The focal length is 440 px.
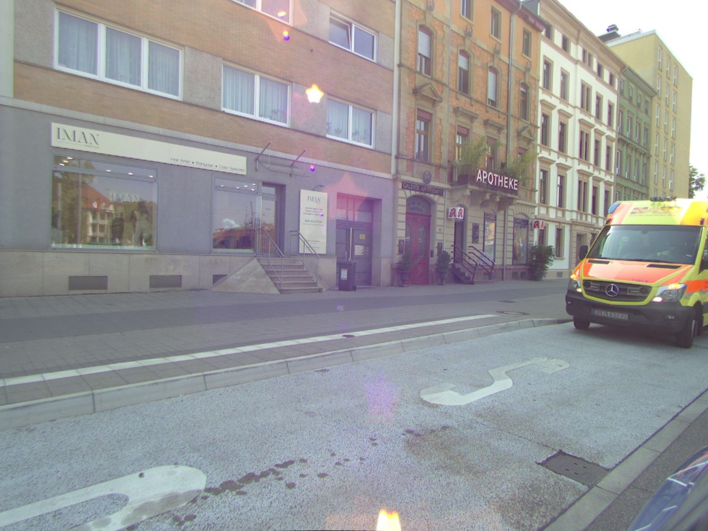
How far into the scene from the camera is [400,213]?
18905 millimetres

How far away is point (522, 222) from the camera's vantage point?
26.3 m

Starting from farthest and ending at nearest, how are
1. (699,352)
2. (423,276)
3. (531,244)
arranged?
(531,244)
(423,276)
(699,352)

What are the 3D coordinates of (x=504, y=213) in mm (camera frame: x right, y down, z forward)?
(8405, -2805, 25135)

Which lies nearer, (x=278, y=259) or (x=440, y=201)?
(x=278, y=259)

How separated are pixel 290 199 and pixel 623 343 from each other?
10.8 meters

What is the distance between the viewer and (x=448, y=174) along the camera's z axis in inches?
839

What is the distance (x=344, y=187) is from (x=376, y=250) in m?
3.16

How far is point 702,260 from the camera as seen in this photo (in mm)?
8016

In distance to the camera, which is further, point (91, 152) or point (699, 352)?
point (91, 152)

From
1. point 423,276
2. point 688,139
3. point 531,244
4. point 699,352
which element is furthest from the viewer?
point 688,139

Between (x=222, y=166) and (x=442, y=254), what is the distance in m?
11.1

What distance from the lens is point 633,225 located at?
9.18 m

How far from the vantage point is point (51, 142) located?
10.4 metres

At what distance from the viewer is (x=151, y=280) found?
12.2 meters

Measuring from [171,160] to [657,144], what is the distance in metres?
47.4

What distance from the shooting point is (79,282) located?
430 inches

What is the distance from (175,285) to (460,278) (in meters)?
14.8

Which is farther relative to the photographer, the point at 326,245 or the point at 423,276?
the point at 423,276

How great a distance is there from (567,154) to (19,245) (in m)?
31.1

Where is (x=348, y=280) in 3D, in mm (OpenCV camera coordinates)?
(-208, 517, 15423)

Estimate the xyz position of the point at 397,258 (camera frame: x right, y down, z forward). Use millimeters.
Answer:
(1844, -283, 18936)

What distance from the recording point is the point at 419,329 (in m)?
7.18
